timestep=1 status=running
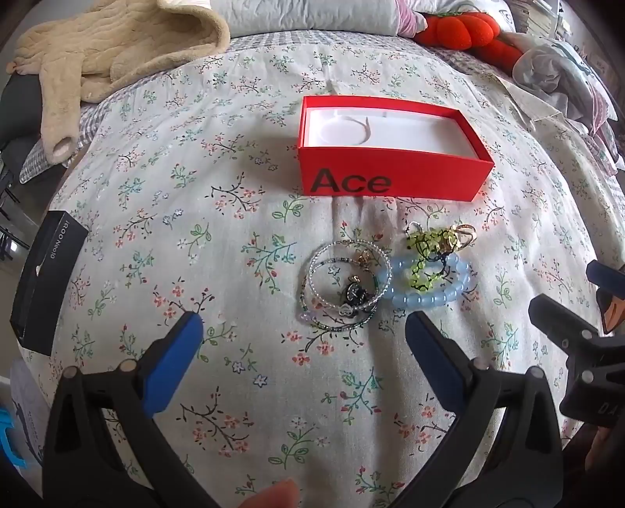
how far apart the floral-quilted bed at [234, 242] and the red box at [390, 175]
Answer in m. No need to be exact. 0.15 m.
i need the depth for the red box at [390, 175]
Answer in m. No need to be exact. 0.19 m.
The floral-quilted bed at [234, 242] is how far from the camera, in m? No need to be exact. 0.20 m.
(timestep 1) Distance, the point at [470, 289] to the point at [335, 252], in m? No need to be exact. 0.12 m.
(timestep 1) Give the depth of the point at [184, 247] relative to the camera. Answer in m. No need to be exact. 0.20 m.
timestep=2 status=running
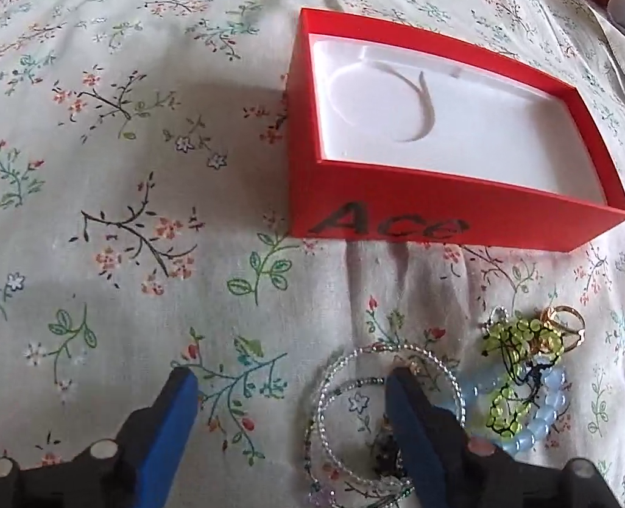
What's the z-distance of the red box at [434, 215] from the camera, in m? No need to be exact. 0.15 m.
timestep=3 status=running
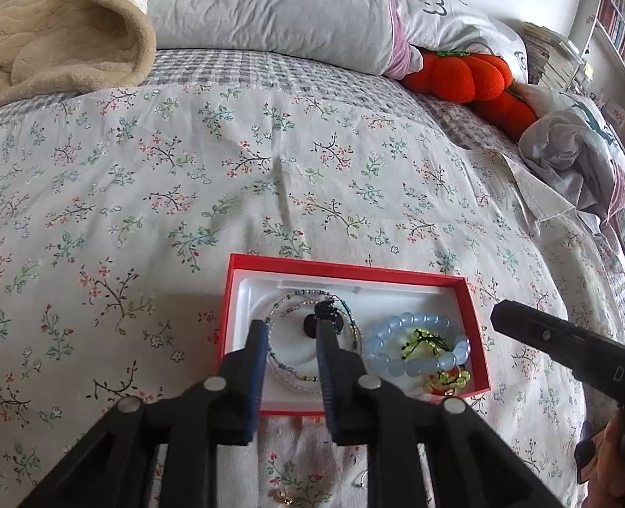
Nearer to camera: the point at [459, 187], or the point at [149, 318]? The point at [149, 318].
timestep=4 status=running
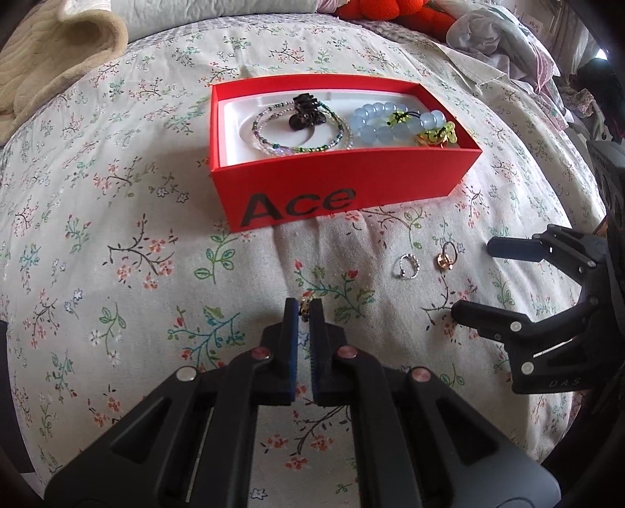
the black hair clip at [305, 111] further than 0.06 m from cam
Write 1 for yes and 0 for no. 1
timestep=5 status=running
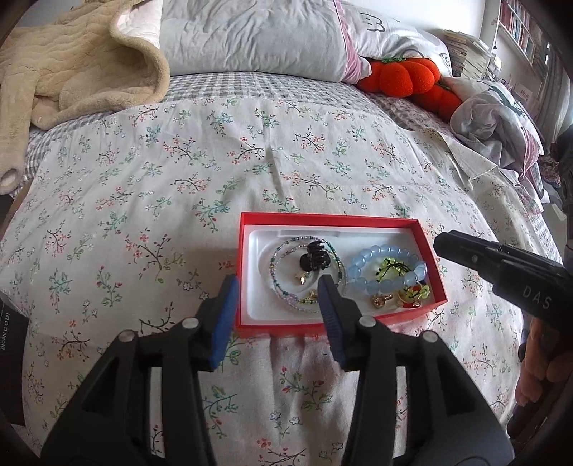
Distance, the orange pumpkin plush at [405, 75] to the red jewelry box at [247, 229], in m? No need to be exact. 0.75 m.
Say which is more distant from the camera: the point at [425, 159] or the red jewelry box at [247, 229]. The point at [425, 159].
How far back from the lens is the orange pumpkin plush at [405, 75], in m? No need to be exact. 0.51 m.
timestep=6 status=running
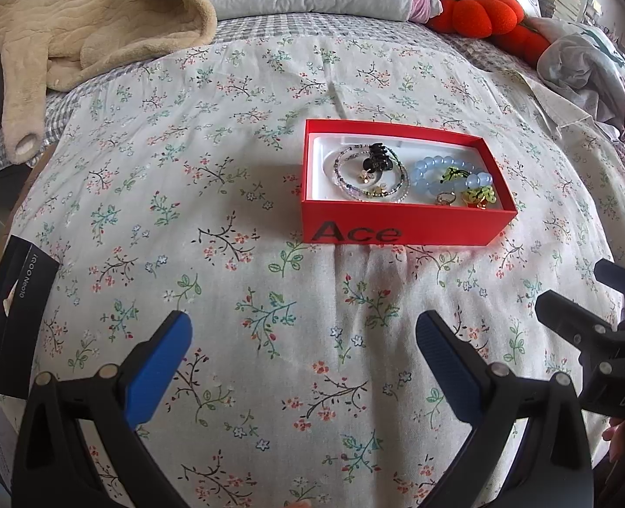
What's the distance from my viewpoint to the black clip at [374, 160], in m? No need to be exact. 0.20 m.
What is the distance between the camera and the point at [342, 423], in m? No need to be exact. 0.16 m.
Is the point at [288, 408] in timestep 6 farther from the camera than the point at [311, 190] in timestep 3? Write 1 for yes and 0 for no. 0
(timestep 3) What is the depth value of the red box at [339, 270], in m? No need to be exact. 0.18 m.
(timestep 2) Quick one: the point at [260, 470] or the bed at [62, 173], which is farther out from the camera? The bed at [62, 173].
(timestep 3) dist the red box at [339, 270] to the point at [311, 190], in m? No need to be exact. 0.15 m.
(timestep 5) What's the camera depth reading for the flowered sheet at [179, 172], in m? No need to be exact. 0.30 m.
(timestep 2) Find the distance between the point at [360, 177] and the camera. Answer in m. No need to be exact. 0.12 m.
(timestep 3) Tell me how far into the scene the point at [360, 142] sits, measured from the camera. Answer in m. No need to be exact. 0.37 m.
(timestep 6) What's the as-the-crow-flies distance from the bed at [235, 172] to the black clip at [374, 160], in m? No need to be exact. 0.14 m.
